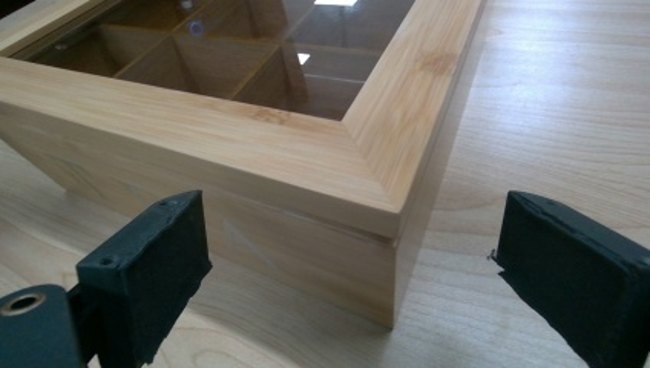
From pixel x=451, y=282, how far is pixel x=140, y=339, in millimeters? Estimated: 127 mm.
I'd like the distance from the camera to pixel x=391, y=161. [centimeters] Looks like 8.3 cm.
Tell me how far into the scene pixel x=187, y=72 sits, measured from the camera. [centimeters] Somewhere near 18.9 cm.
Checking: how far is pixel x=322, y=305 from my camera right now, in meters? Roughly 0.151 m.
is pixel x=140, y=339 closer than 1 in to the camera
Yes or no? No
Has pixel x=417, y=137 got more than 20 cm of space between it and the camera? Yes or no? No
